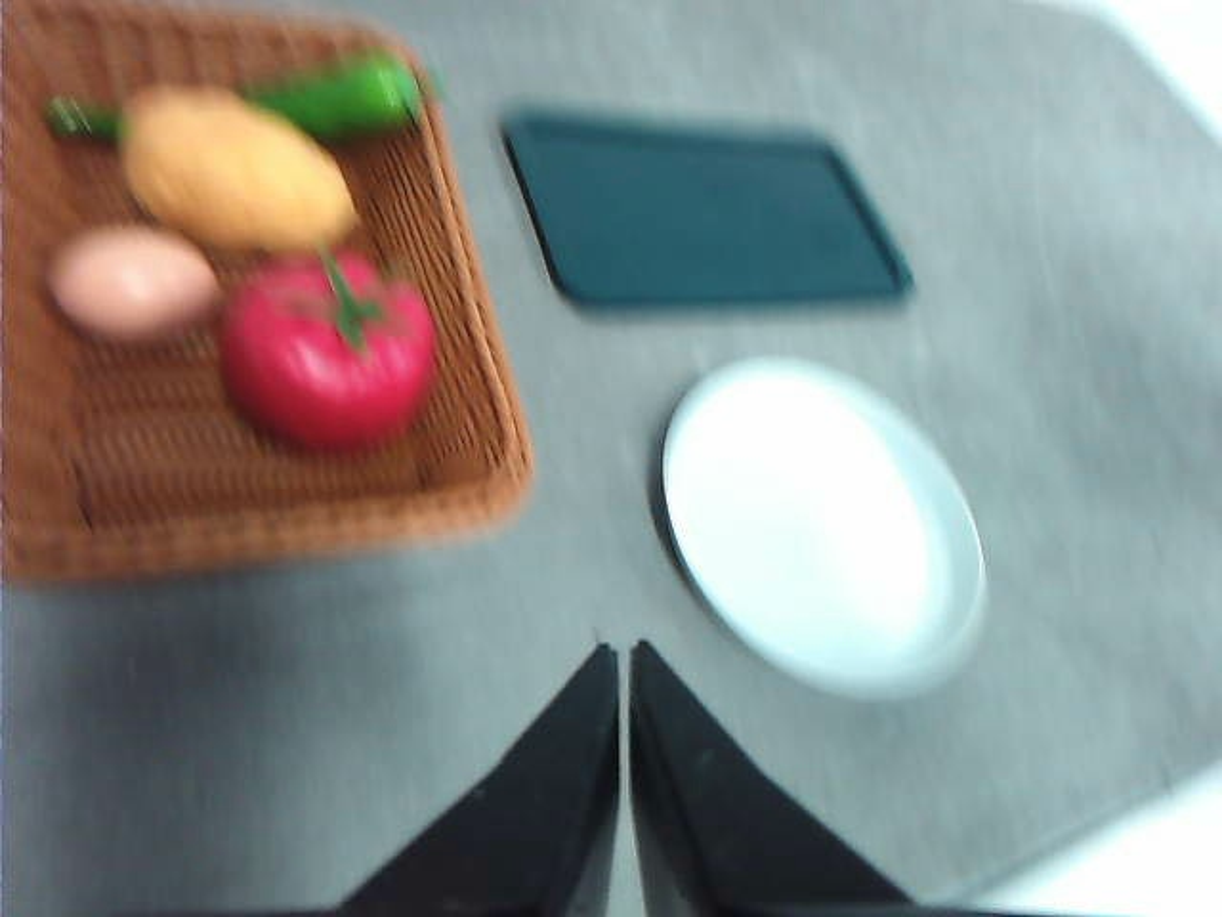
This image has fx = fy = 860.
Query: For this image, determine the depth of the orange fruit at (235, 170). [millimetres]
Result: The range from the camera to the orange fruit at (235, 170) is 366 mm.
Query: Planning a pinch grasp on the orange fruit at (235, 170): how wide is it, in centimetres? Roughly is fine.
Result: Edge to edge, the orange fruit at (235, 170) spans 6 cm.
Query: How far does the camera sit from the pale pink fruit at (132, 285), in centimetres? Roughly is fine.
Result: Relative to the camera, the pale pink fruit at (132, 285) sits at a depth of 35 cm.
